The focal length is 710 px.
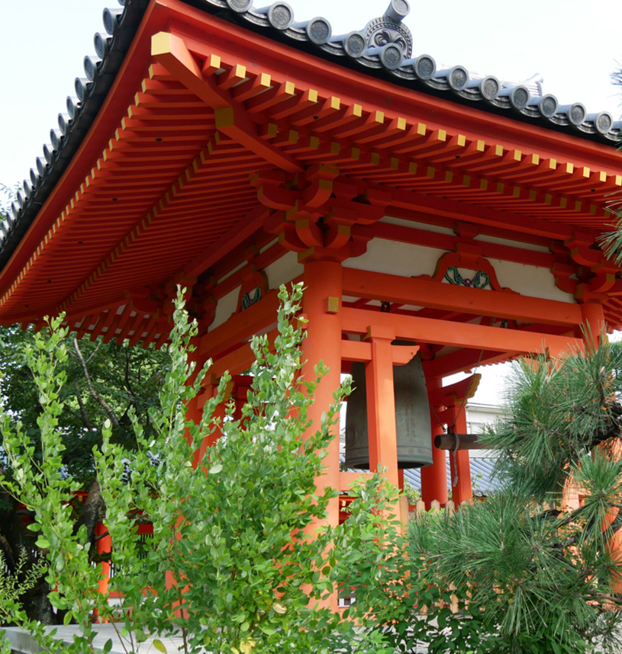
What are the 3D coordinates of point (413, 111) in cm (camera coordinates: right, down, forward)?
(53, -113, 371)

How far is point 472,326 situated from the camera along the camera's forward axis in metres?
5.08

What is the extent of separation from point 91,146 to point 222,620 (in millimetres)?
2799

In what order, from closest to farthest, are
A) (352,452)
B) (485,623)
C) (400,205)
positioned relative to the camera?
(485,623) < (400,205) < (352,452)

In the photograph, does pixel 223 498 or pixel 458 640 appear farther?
pixel 458 640

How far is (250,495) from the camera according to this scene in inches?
87.3

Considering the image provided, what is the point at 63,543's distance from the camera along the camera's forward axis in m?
2.09

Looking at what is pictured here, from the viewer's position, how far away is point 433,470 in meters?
7.36

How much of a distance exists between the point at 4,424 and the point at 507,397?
174cm

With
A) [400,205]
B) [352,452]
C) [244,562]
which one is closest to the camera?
[244,562]

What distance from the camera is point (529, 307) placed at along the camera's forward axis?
5365mm

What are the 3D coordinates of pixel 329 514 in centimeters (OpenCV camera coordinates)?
(10, 106, 402)

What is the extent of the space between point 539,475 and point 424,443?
10.6 ft

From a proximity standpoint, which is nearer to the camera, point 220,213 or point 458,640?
point 458,640

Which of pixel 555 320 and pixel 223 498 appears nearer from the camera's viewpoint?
pixel 223 498

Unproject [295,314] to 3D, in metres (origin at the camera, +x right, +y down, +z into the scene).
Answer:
(-0.10, -0.08, 4.62)

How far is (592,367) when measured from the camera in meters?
2.51

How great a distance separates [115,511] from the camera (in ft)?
7.14

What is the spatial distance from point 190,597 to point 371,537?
2.51ft

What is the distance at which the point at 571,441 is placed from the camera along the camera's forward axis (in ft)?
8.26

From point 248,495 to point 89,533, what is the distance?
7147 mm

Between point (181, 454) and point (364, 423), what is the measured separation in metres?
3.52

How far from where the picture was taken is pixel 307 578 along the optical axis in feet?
7.41
